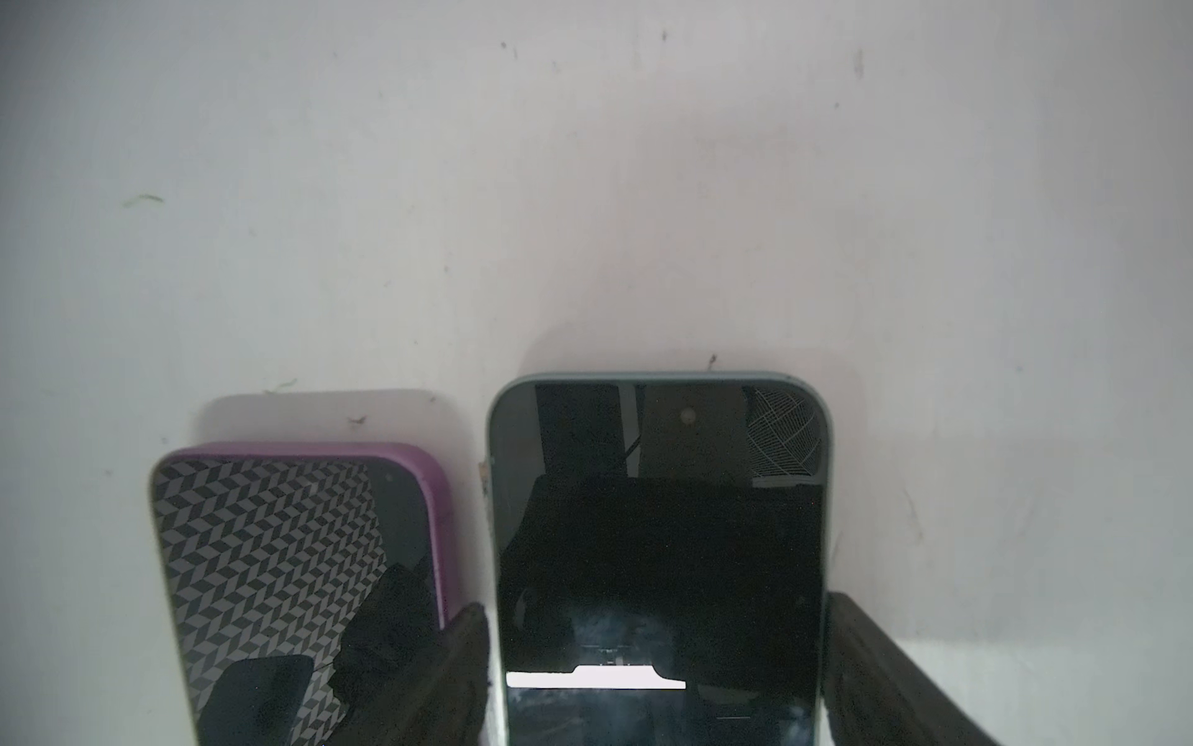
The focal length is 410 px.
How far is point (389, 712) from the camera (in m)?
0.061
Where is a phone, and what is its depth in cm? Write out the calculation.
Position in the image: (652, 612)
Edge pixels: (497, 559), (824, 559)
Span in the image = 824 - 497 = 327 px
True span: about 7.2 cm
Distance = focal length * true span / span in the image = 410 * 7.2 / 327 = 9.0 cm
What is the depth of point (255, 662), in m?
0.103
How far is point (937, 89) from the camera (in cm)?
8.2
